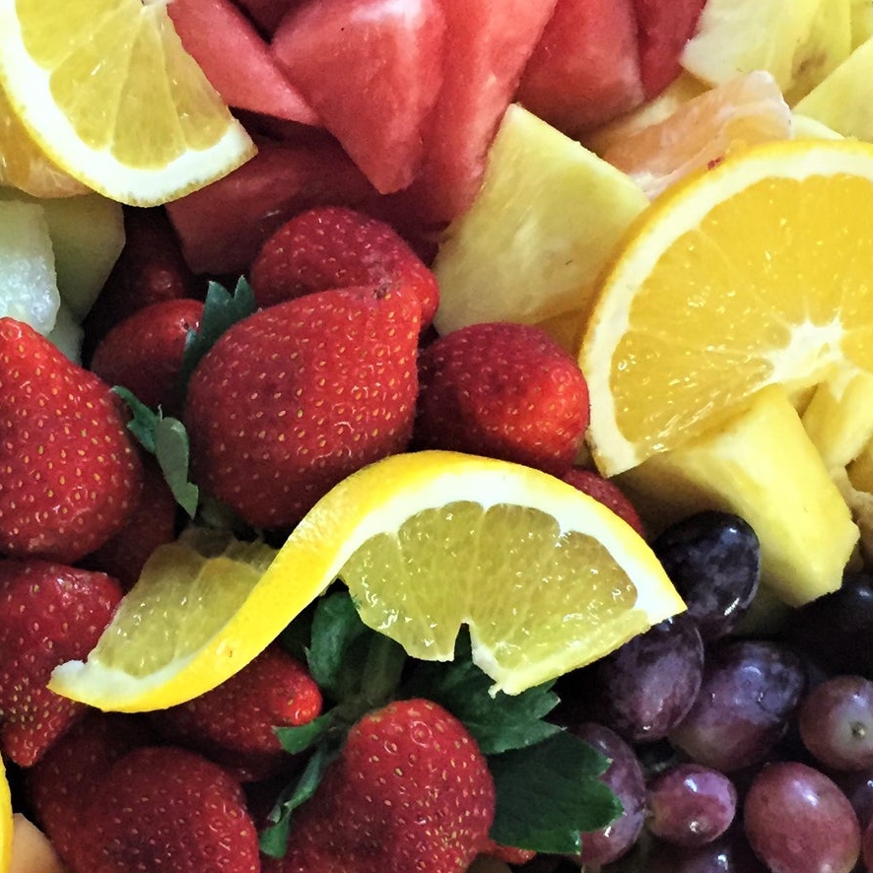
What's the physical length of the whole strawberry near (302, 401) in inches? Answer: 1.9
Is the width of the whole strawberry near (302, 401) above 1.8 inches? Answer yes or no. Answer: No.
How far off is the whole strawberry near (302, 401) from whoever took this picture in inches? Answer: 17.2
